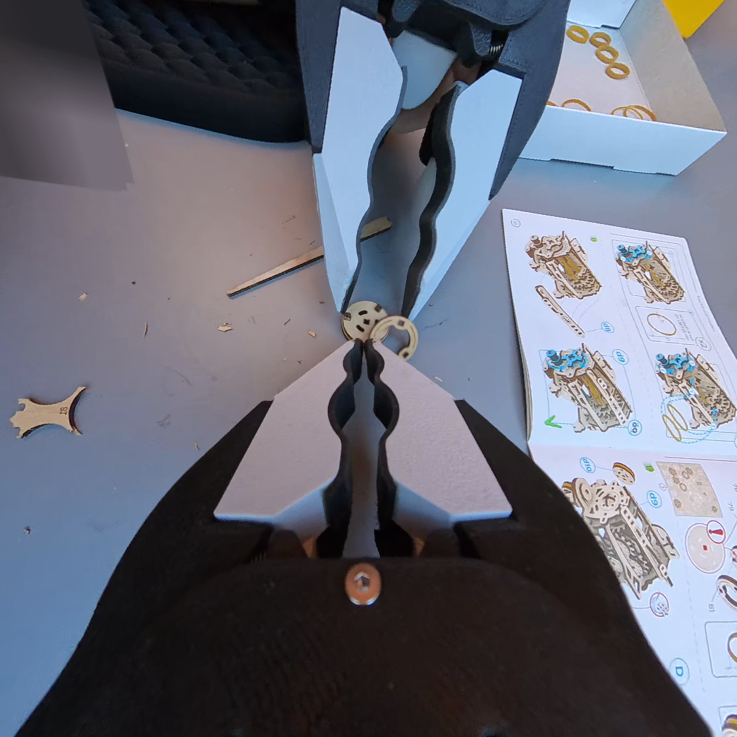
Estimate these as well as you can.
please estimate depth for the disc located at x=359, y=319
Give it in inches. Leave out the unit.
6
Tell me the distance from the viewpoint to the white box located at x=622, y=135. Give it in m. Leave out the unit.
0.21
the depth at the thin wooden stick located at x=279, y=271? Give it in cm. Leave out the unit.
17
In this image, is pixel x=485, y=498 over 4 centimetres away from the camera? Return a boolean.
True
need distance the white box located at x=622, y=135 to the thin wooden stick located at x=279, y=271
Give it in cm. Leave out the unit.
25
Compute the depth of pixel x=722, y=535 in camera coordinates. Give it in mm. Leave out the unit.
157
